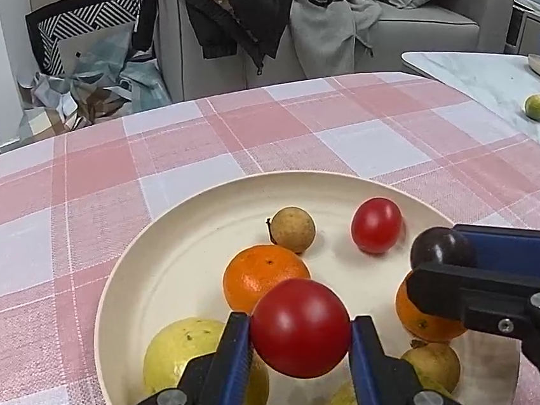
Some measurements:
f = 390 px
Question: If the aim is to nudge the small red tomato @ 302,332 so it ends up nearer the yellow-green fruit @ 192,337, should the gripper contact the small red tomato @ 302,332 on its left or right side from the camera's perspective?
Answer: Right

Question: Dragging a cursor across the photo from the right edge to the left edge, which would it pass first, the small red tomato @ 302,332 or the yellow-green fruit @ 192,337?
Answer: The small red tomato

